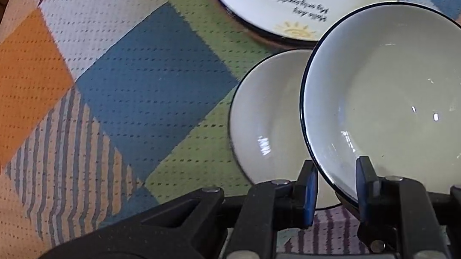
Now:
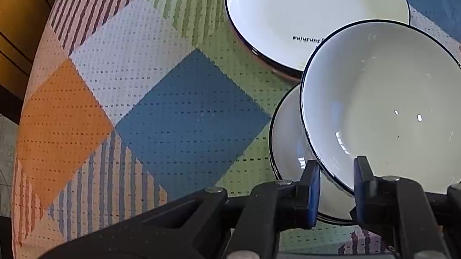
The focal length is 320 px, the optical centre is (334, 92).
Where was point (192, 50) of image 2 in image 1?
[162, 3]
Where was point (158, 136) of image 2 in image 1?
[118, 94]
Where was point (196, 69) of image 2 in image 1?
[165, 24]
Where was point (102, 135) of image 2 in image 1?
[62, 90]
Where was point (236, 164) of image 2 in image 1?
[196, 130]
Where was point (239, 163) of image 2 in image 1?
[200, 129]
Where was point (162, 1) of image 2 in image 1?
out of view
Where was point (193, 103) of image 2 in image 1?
[157, 60]
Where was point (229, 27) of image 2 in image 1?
out of view
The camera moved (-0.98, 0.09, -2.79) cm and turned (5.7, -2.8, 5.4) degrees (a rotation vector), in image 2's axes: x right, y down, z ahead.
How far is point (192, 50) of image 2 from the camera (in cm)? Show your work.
Match in image 1: (162, 3)
Lens distortion: too large to triangulate
Depth by eye ≈ 32.4 cm
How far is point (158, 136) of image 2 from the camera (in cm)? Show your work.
Match in image 1: (118, 94)
Lens distortion: too large to triangulate
Depth by eye ≈ 27.4 cm
